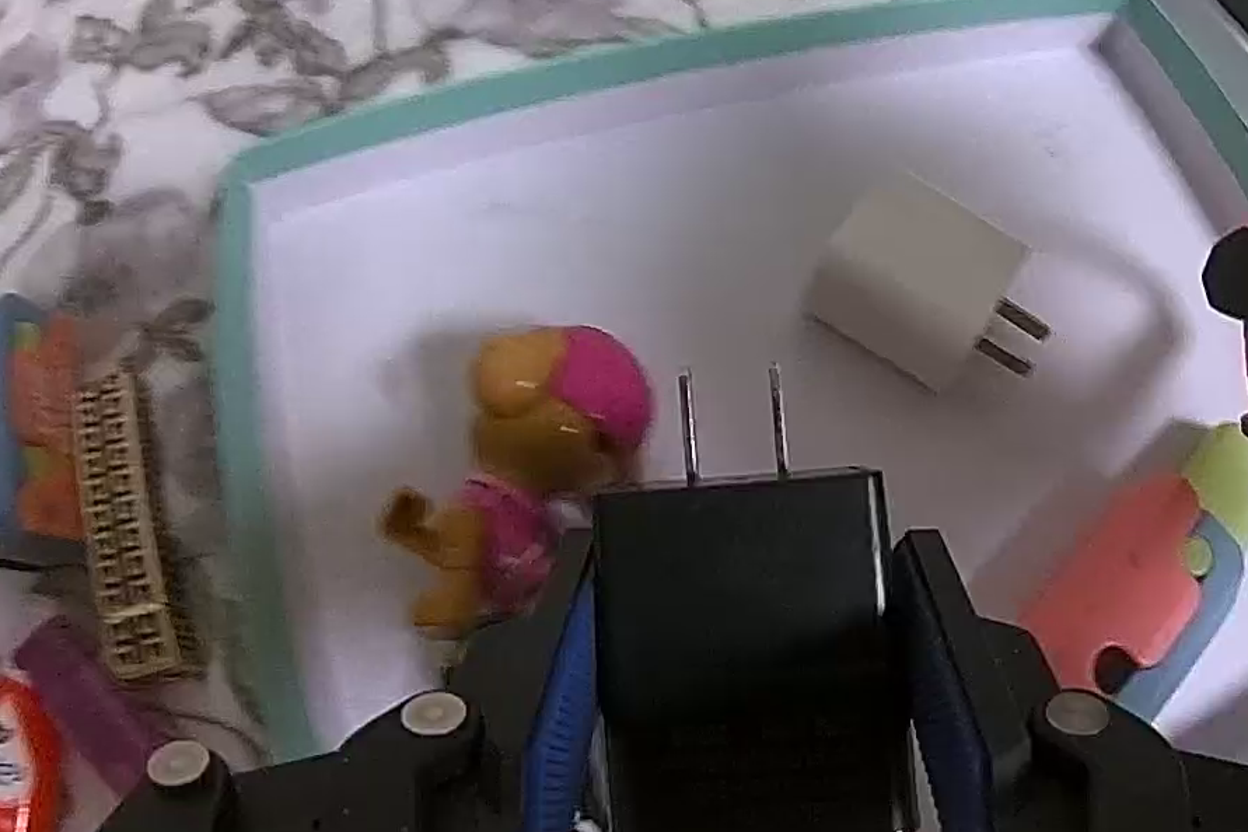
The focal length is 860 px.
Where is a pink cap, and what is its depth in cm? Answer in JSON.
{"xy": [595, 378], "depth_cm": 16.9}
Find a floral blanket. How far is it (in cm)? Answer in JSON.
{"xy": [28, 101], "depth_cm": 22.6}
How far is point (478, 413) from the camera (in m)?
0.168
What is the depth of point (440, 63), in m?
0.243
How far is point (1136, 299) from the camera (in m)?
0.234
